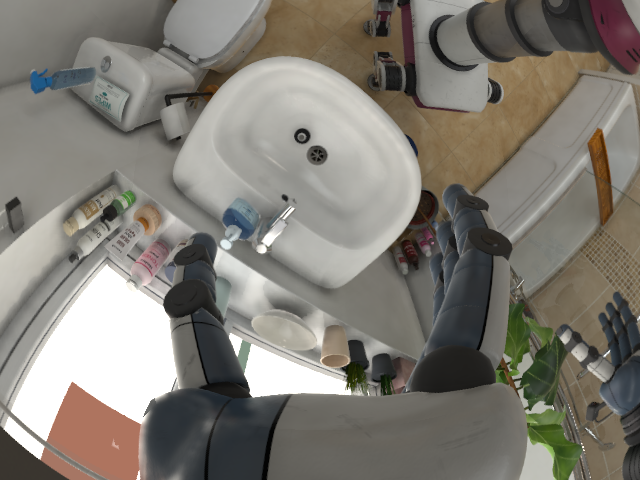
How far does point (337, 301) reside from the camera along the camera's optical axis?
2.291 ft

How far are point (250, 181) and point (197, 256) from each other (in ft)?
1.479

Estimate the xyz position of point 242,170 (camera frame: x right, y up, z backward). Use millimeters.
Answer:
(-180, 161, -527)

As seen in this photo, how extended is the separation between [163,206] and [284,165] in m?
0.318

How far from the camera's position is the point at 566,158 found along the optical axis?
748mm

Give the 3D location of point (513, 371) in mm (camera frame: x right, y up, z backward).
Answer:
(387, -263, -323)

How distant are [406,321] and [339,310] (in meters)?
0.427

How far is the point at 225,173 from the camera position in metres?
0.502

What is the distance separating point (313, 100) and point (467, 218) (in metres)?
0.543

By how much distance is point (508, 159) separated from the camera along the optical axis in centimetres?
117.3

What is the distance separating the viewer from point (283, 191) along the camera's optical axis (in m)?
0.588

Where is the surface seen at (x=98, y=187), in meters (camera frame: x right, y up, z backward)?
(-0.492, 0.117, -0.369)

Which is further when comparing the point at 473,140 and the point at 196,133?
the point at 473,140

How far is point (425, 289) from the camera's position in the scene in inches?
43.84

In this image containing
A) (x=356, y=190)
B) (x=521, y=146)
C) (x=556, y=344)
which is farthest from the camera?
(x=521, y=146)

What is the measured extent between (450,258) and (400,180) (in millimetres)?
514

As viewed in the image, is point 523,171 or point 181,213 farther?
point 523,171

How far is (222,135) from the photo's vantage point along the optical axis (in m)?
0.487

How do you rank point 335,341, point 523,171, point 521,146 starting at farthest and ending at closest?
point 521,146 > point 523,171 > point 335,341

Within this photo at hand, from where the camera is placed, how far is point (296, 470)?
0.064 feet

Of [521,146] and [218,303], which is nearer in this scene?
[218,303]

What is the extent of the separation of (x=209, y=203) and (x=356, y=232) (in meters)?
0.386

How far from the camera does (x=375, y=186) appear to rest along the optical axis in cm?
62.5
